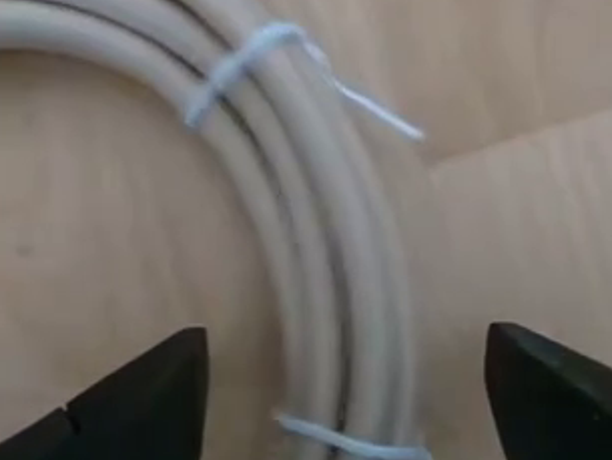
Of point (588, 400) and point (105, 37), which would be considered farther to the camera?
point (105, 37)

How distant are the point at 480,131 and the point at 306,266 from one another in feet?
0.145

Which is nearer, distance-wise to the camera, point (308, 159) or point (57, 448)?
point (57, 448)

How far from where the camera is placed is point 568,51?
129 millimetres

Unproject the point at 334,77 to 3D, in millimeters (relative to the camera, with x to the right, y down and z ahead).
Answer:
(5, -29, 126)

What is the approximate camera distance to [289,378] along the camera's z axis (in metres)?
0.113

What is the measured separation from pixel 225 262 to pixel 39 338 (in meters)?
0.037

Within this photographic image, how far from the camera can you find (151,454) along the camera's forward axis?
7.4cm

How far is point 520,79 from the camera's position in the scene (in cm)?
12.8

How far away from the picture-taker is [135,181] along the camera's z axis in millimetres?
122

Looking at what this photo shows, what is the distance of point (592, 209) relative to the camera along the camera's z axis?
0.412ft

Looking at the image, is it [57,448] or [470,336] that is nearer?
[57,448]

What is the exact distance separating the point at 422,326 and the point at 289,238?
0.099ft

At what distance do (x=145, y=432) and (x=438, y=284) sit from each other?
68mm

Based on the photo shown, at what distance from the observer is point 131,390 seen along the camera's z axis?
78mm

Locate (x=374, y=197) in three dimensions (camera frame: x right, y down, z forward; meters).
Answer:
(0.012, -0.006, 0.115)

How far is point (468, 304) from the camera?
12.3 centimetres

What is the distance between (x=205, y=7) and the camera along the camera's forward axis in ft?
0.370

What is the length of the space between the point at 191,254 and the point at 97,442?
0.060 meters

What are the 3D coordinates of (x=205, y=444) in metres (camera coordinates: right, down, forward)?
(-0.018, 0.039, 0.117)
